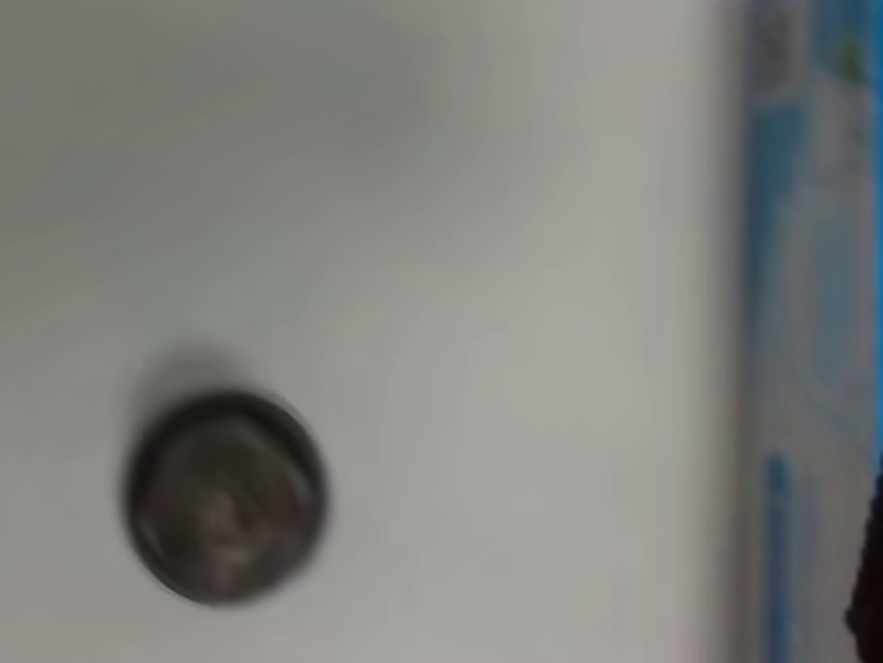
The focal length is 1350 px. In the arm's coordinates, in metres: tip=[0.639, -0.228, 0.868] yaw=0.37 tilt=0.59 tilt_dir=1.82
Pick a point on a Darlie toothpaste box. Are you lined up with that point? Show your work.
Darlie toothpaste box: pixel (870, 285)
Spot straight below the gripper: (245, 499)
Offset right in the image ≈ 0.089 m
Offset up in the image ≈ 0.031 m
Image right, in the arm's axes = (cos(yaw), sin(yaw)) = (cos(0.37), sin(0.37)) = (0.932, 0.362)
Image up, in the arm's axes = (-sin(yaw), cos(yaw)) = (-0.362, 0.932)
Move = offset right × image right + offset up × image up = 0.089 × (0.932, 0.362) + 0.031 × (-0.362, 0.932) = (0.072, 0.061) m
Goal = tip + move = (0.639, -0.228) + (0.072, 0.061) = (0.711, -0.167) m
Length of the move = √(0.072² + 0.061²) = 0.094 m
Lined up (within 0.02 m)? 0.094 ≥ 0.02, so no
